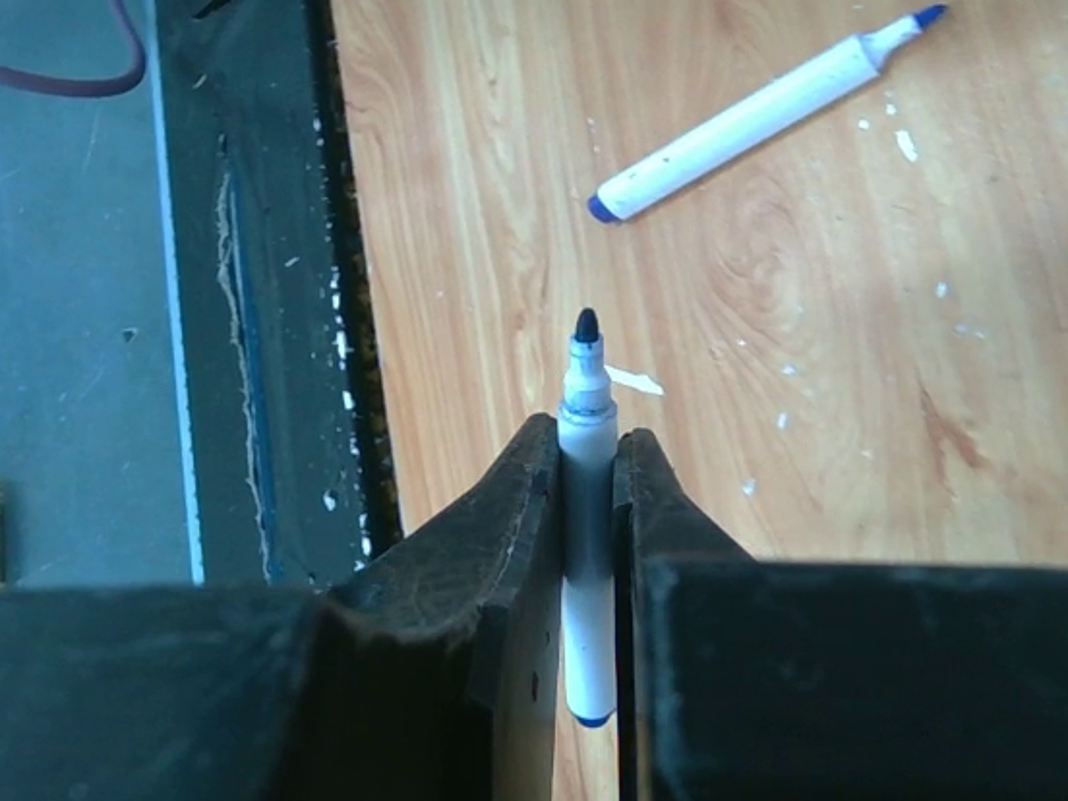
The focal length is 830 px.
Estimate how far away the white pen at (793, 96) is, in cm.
22.5
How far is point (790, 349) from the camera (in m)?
0.228
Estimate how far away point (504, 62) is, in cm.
29.4
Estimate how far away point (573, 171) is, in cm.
27.4
